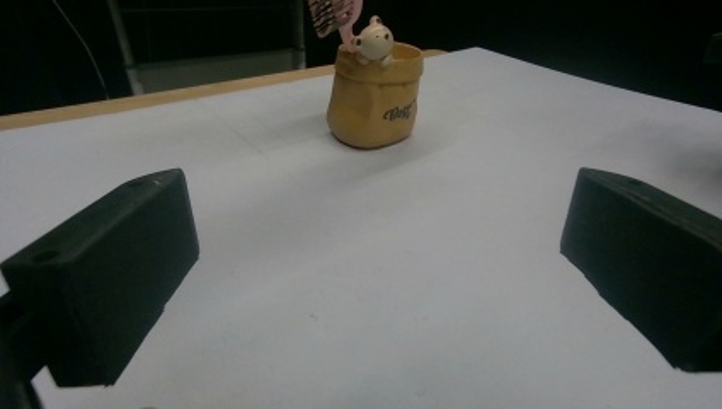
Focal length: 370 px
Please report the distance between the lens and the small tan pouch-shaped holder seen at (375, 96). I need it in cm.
About 30.7 cm.

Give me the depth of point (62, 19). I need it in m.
Close to 1.249 m.

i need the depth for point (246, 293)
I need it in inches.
Maybe 7.7 in.

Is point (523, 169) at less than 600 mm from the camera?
Yes

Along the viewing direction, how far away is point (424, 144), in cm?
Point (424, 144) sits about 35.5 cm away.

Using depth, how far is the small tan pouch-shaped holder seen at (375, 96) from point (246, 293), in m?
That's roughly 0.191 m.

